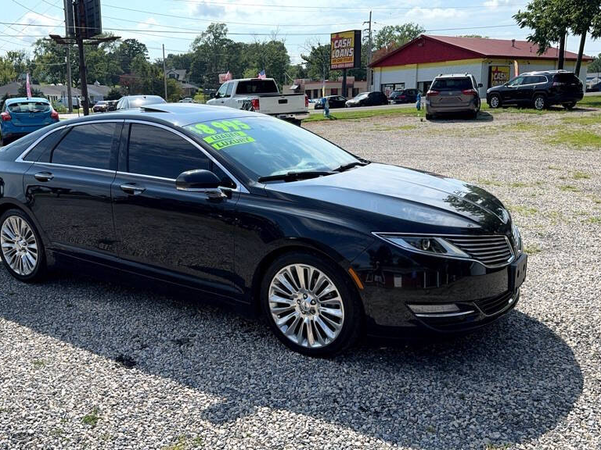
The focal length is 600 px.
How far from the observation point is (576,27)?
33393 mm

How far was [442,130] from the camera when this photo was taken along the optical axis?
69.4 ft

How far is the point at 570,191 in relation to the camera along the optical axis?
1006 cm

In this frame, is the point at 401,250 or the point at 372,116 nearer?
the point at 401,250

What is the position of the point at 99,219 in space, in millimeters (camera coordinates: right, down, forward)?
(-1622, -41, 4794)

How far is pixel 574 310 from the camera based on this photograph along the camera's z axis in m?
4.81

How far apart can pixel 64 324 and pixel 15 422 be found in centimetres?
140

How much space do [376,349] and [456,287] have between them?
30.9 inches

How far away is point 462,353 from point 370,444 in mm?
1270

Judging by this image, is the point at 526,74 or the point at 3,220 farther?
the point at 526,74

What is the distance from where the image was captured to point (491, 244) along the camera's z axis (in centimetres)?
387

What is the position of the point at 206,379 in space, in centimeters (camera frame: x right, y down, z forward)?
(-58, 95, 369)

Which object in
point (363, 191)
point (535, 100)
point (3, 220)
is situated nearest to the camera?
point (363, 191)

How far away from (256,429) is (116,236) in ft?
7.28

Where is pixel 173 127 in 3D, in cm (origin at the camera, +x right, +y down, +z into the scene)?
(-98, -75, 459)

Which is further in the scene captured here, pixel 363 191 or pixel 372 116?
pixel 372 116

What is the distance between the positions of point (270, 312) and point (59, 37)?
86.0 ft

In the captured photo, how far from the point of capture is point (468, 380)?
146 inches

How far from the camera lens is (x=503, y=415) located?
3321 mm

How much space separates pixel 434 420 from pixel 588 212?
242 inches

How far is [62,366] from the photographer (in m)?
3.85

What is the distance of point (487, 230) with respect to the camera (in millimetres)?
3883

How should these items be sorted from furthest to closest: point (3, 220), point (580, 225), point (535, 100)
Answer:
1. point (535, 100)
2. point (580, 225)
3. point (3, 220)
